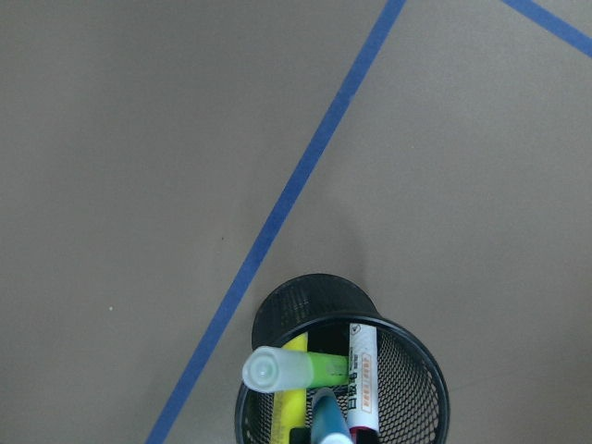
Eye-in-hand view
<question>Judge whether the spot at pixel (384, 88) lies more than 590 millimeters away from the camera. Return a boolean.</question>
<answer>False</answer>
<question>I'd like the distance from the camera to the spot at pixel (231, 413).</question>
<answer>Approximately 27.0 centimeters.</answer>
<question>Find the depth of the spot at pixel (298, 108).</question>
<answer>Around 25.8 centimeters.</answer>
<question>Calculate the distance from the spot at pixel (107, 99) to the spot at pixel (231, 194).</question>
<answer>approx 9.1 centimeters</answer>
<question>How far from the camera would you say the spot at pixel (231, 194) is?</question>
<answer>Roughly 25.9 centimeters from the viewpoint.</answer>
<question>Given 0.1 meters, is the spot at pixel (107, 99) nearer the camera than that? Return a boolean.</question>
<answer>False</answer>
